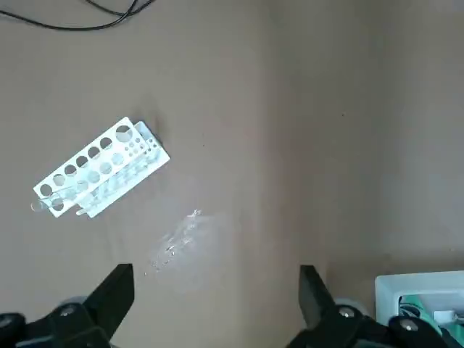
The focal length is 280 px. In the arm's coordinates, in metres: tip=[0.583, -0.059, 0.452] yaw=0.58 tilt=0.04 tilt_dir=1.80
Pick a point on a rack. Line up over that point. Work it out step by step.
Rack: at (101, 177)
Spot straight below the gripper: (230, 183)
Offset right in the picture ≈ -0.230 m
Offset up in the picture ≈ 0.021 m
Picture right, in the arm's axes = (cos(yaw), sin(yaw)) = (cos(0.58), sin(0.58)) = (0.836, 0.548)
Picture up, in the arm's axes = (-sin(yaw), cos(yaw)) = (-0.548, 0.836)
Move = offset right × picture right + offset up × picture up = -0.230 × (0.836, 0.548) + 0.021 × (-0.548, 0.836) = (-0.204, -0.108) m
Target = tip + move = (0.583, -0.059) + (-0.204, -0.108) = (0.379, -0.167) m
Length of the move = √((-0.204)² + (-0.108)²) = 0.231 m
Already lined up (within 0.02 m)? 0.231 ≥ 0.02, so no
